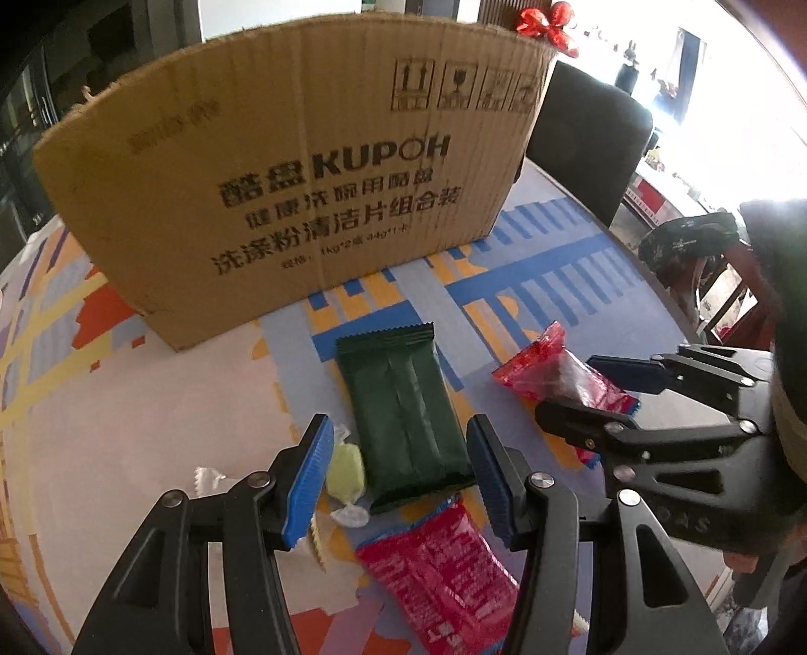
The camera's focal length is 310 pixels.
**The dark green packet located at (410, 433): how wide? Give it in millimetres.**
46 mm, roughly.

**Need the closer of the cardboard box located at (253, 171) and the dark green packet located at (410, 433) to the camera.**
Going with the cardboard box.

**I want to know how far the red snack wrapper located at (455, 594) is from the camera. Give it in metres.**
It's about 0.10 m away.

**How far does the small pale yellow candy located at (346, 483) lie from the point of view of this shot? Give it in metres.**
Estimated at 0.13 m.

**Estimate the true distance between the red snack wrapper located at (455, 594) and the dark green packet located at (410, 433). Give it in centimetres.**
The distance is about 8 cm.

